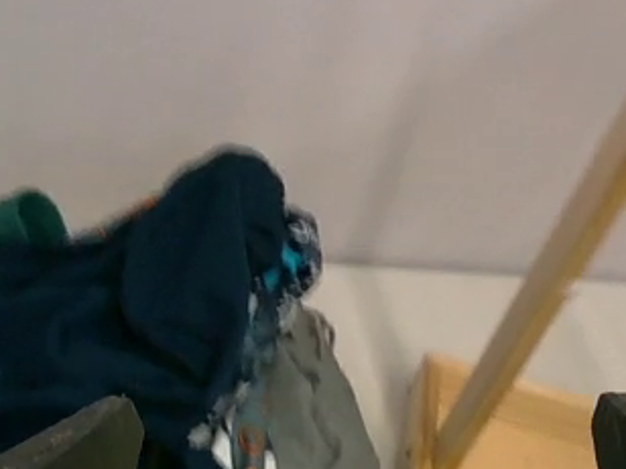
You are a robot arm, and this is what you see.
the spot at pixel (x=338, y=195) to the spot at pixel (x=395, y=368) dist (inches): 7.4
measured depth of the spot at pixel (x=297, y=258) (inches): 20.2
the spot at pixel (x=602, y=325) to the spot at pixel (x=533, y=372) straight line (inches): 6.1
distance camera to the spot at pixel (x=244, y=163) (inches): 18.9
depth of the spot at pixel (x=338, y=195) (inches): 32.5
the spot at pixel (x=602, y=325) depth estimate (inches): 36.3
